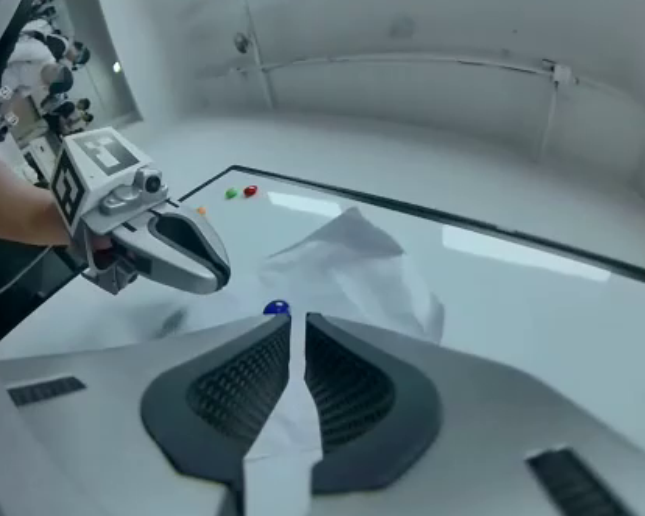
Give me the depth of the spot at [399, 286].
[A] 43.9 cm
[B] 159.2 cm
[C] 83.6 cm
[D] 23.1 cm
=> [D]
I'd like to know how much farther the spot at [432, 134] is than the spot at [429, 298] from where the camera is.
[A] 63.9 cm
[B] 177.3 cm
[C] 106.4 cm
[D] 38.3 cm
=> [C]
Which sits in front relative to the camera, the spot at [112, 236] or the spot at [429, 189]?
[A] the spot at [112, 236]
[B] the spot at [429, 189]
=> [A]
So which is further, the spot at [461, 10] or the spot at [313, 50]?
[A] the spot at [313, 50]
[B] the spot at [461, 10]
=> [A]
